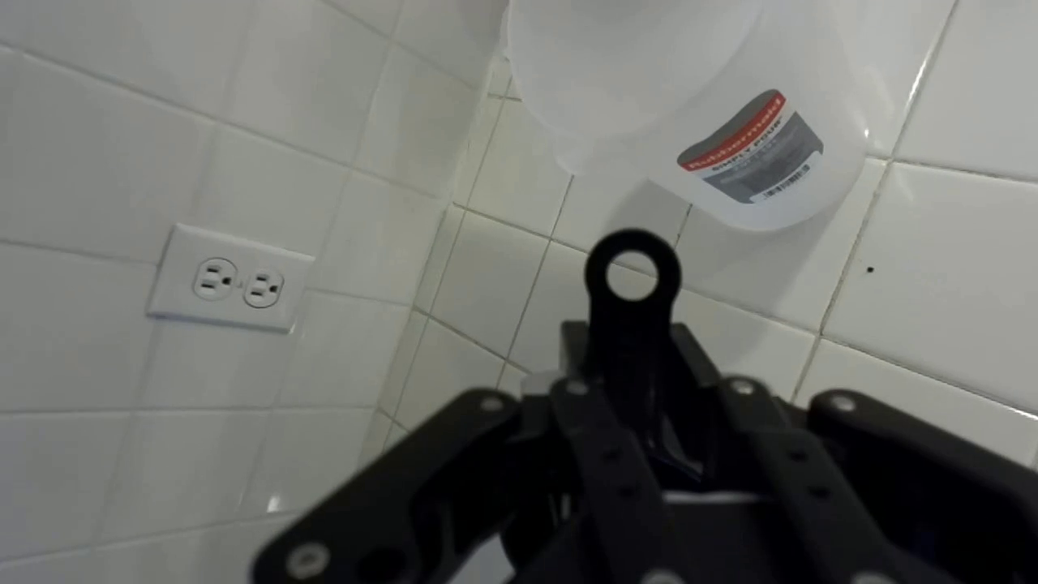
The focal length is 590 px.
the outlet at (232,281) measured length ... 11.1 cm
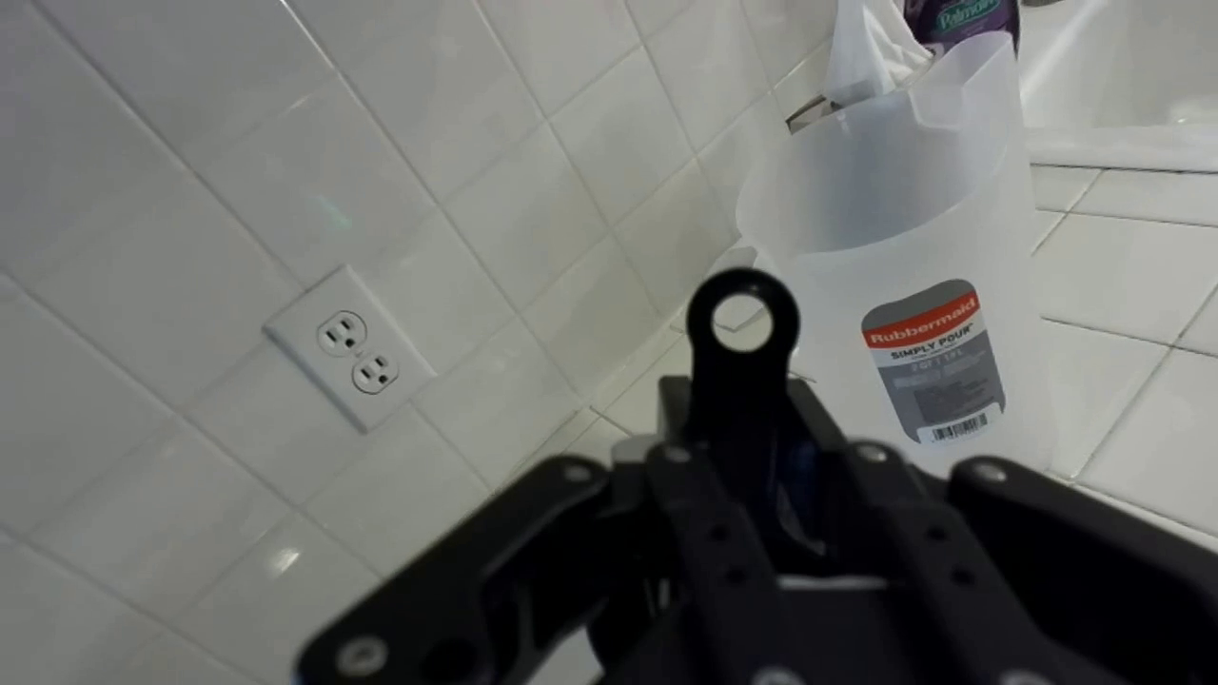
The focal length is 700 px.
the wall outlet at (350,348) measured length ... 11.2 cm
